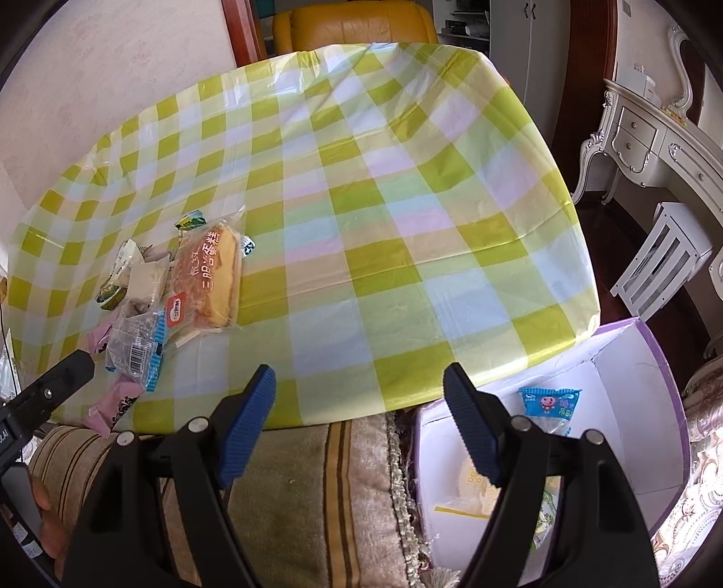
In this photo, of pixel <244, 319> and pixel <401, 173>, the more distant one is pixel <401, 173>.
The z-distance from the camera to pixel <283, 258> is 26 cm.
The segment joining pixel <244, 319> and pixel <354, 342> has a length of 10 cm.
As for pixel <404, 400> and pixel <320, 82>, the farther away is pixel <320, 82>.
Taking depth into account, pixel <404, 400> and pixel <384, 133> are 36 cm apart.
